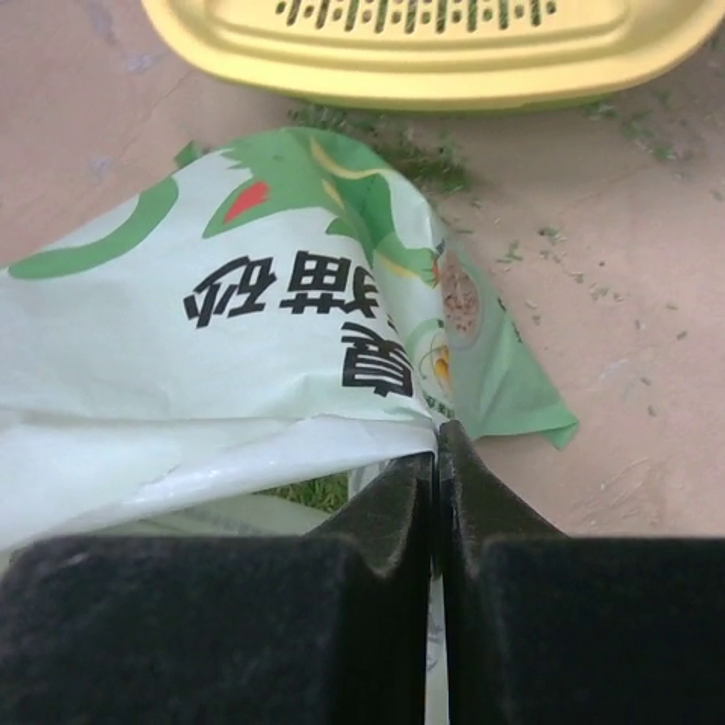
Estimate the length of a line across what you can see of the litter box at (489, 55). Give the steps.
True span ≈ 22.6 cm
Opposite edges: (180, 55), (687, 55)
Span in pixels = 687 - 180 = 507 px
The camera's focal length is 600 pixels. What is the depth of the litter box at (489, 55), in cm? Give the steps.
Depth = focal length * true span / span in pixels = 600 * 22.6 / 507 = 26.7 cm
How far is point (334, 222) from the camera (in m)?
0.196
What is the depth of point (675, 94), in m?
0.324
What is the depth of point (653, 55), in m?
0.244
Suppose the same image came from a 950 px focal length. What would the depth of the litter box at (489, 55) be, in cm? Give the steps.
Depth = focal length * true span / span in pixels = 950 * 22.6 / 507 = 42.3 cm
